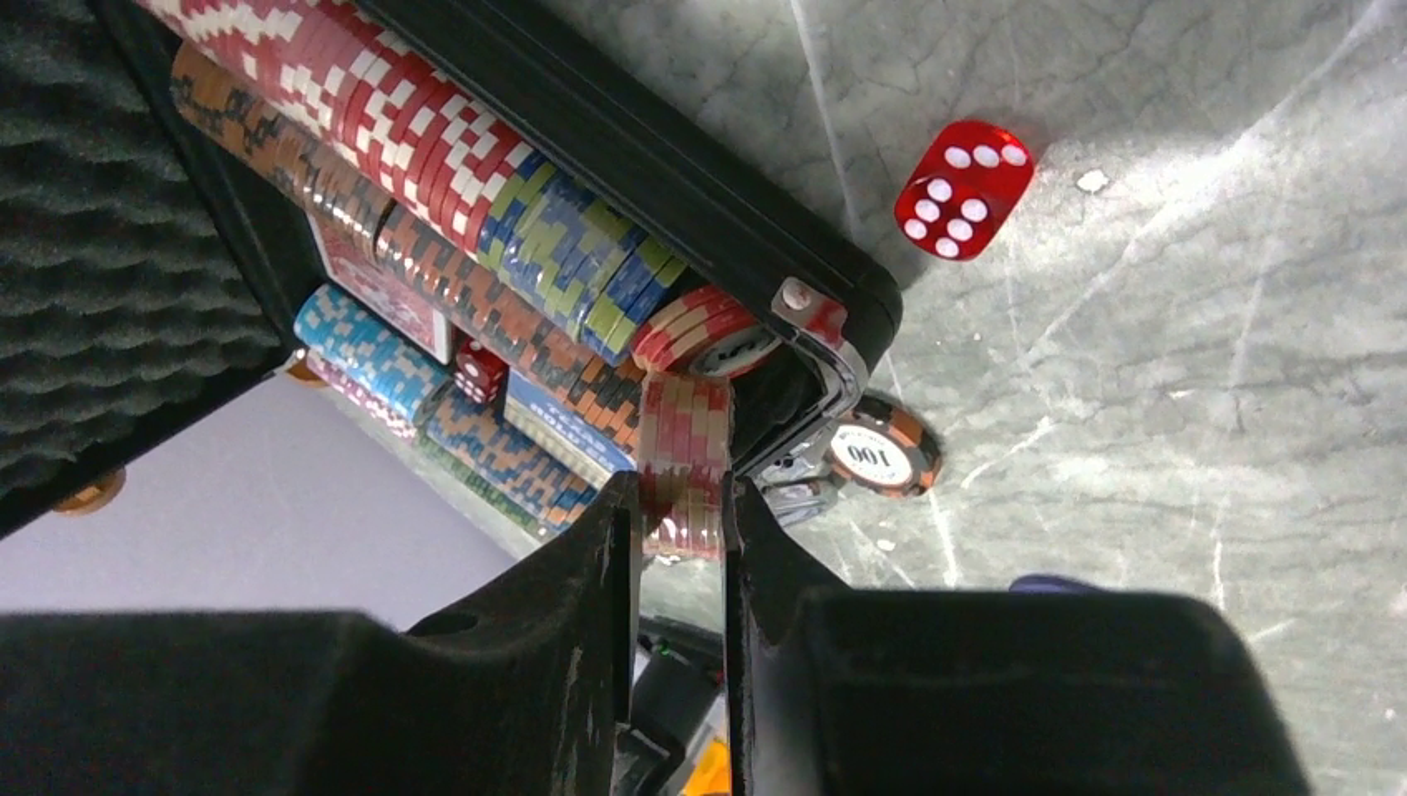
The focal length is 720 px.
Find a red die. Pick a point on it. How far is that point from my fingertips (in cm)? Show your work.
Where the fingertips would meet: at (688, 485), depth ≈ 14.9 cm
Red die: at (974, 173), depth ≈ 11.8 cm
Ahead = object depth - fingertip depth = 11.8 - 14.9 = -3.1 cm
Right of the fingertips ≈ 4.8 cm
Down from the fingertips ≈ -5.5 cm
Straight-line distance = sqrt(ahead^2 + right^2 + down^2) = sqrt((-3.1)^2 + 4.8^2 + (-5.5)^2) = 7.9 cm
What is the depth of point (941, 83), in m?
0.125
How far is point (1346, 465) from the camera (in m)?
0.136
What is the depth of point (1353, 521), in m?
0.145
